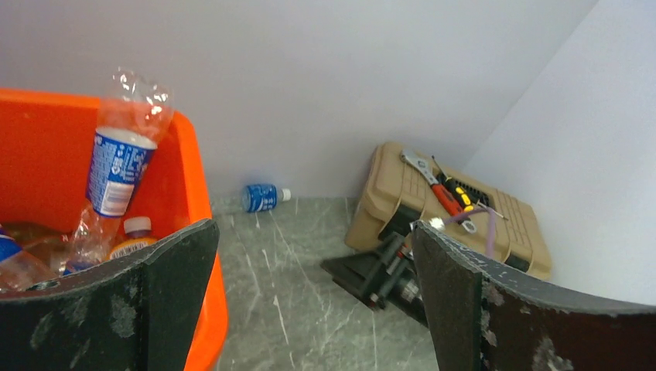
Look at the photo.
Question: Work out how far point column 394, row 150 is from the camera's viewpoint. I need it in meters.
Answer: 0.817 m

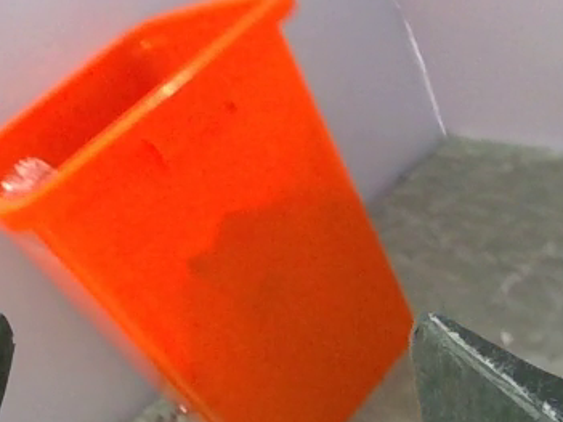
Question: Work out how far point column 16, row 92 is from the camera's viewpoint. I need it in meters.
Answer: 0.736 m

